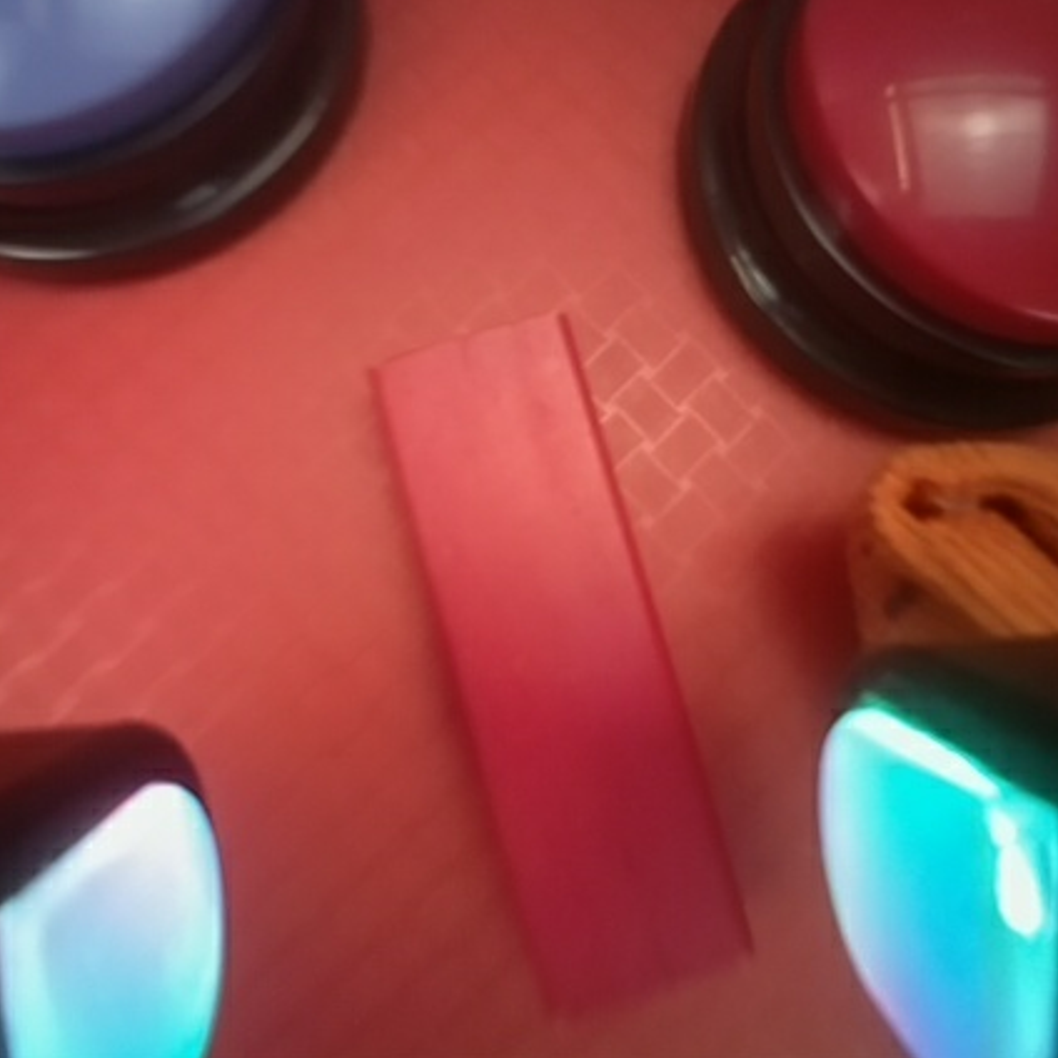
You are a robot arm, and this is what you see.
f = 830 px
I'm curious how wide the long red bar block seen at (555, 660) is. Report lengths in millimetres. Roughly is fine. Digits only. Answer: 28
Longest visible extent of the long red bar block seen at (555, 660)? Report lengths in millimetres. Roughly is fine. Digits only. Answer: 92
Next, the distance between the long red bar block seen at (555, 660) and the red button seen at (996, 123). Report lengths in millimetres. Roughly is fine. Digits only. Answer: 92
